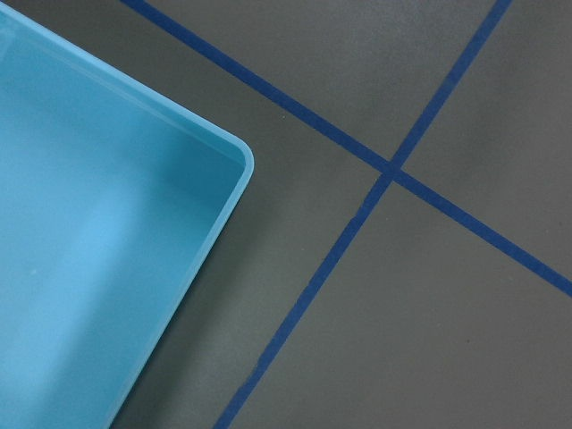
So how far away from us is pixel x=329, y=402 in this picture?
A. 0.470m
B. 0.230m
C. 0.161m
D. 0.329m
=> D
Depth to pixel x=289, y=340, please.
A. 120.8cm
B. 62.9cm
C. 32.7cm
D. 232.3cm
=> C
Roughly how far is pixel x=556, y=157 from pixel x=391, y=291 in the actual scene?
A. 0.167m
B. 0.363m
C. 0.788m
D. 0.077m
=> A
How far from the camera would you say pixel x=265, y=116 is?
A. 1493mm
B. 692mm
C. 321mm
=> C
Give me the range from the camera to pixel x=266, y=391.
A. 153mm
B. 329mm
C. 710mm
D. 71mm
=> B
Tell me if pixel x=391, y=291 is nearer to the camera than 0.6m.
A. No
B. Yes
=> B
